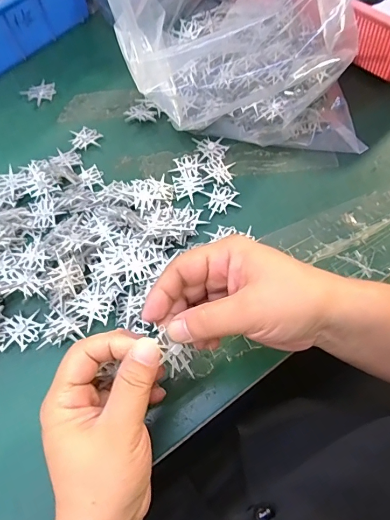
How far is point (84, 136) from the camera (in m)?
0.42
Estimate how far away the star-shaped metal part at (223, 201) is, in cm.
37.6
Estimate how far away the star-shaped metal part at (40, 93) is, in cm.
45.5
